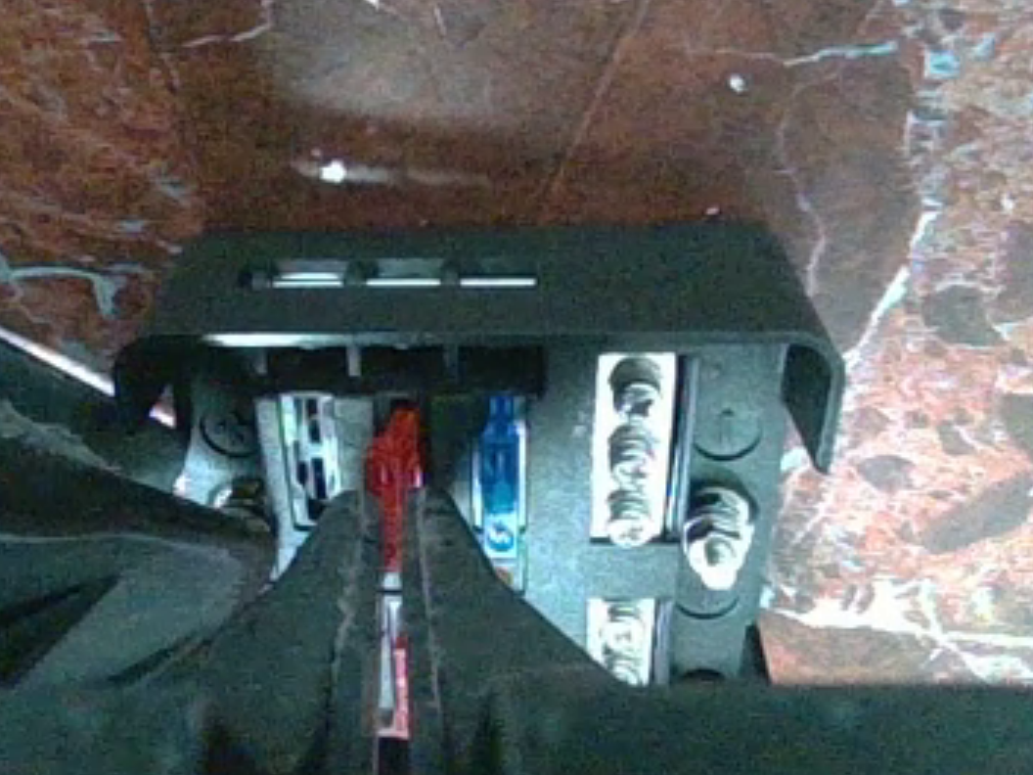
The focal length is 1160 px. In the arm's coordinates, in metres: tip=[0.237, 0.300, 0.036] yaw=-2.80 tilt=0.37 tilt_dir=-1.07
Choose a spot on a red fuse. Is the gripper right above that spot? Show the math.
Red fuse: pixel (397, 450)
Where the gripper would land: (381, 379)
Gap right in the picture ≈ 0.006 m
Gap up in the picture ≈ 0.007 m (measured parallel to the ground, though from here the point appears below the landing spot)
Picture right, in the arm's axes = (cos(yaw), sin(yaw)) = (cos(-2.80), sin(-2.80)) = (-0.942, -0.335)
Picture up, in the arm's axes = (-sin(yaw), cos(yaw)) = (0.335, -0.942)
Move = gap right · picture right + gap up · picture up = 0.006 · (-0.942, -0.335) + 0.007 · (0.335, -0.942) = (-0.003, -0.009) m
Target = tip + move = (0.237, 0.300) + (-0.003, -0.009) = (0.234, 0.291) m
Distance to move = √((-0.003)² + (-0.009)²) = 0.009 m
Lined up (within 0.02 m)? 0.009 < 0.02, so yes
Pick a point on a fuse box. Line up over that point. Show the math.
Fuse box: pixel (720, 283)
Where the gripper would land: (381, 379)
Gap right in the picture ≈ 0.045 m
Gap up in the picture ≈ 0.028 m
Picture right, in the arm's axes = (cos(yaw), sin(yaw)) = (cos(-2.80), sin(-2.80)) = (-0.942, -0.335)
Picture up, in the arm's axes = (-sin(yaw), cos(yaw)) = (0.335, -0.942)
Move = gap right · picture right + gap up · picture up = 0.045 · (-0.942, -0.335) + 0.028 · (0.335, -0.942) = (-0.033, -0.041) m
Target = tip + move = (0.237, 0.300) + (-0.033, -0.041) = (0.204, 0.259) m
Distance to move = √((-0.033)² + (-0.041)²) = 0.053 m
Lined up to begin with (within 0.02 m)? 0.053 ≥ 0.02, so no
